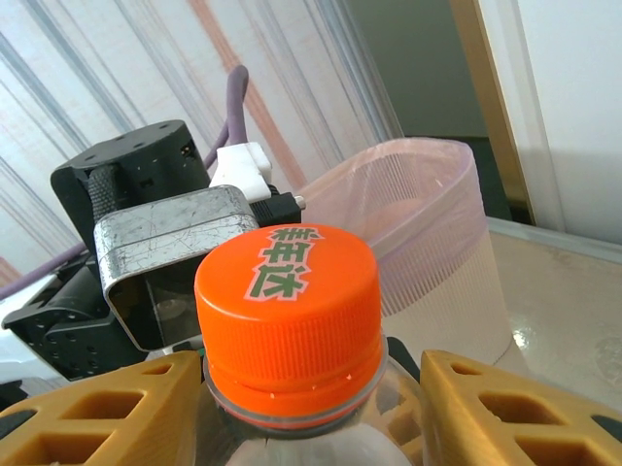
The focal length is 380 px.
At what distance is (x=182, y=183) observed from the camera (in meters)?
0.178

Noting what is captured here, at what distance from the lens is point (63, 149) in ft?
2.052

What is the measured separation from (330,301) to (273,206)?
60mm

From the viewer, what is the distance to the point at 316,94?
0.800m

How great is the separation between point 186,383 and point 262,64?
0.750 m

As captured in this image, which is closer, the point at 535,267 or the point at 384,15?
the point at 535,267

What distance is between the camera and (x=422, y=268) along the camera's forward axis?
41.8 centimetres

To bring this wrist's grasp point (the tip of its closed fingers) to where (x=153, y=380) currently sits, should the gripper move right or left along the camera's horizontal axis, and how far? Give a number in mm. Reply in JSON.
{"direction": "left", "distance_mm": 31}

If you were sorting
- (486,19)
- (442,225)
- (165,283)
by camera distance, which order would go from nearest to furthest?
(165,283) < (442,225) < (486,19)

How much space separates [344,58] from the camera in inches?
31.74

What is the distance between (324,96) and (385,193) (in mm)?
297

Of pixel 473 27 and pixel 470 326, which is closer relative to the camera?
pixel 470 326

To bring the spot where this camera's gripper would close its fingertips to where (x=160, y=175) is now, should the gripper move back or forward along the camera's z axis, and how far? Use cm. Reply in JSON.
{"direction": "forward", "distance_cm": 7.7}

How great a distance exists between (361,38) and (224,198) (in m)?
0.794

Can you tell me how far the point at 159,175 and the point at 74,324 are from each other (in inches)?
4.02

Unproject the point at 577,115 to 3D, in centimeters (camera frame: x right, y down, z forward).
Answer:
(42.7, -18.4, 60.2)

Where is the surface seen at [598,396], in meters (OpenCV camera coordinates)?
(0.345, 0.198, 0.453)

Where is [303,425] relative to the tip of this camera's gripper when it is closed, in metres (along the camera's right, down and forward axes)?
(-0.002, -0.001, -0.029)

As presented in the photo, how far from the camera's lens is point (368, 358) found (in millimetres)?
69

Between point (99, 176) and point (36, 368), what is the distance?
155 millimetres

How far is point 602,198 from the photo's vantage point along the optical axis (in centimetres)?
65.6

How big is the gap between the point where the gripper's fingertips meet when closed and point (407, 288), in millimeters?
346

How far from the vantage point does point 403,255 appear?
1.313 ft

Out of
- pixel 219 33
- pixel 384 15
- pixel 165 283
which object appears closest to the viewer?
pixel 165 283

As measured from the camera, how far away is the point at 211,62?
699 millimetres

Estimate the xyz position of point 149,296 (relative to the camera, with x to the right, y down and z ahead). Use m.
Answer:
(-0.044, 0.018, 0.105)
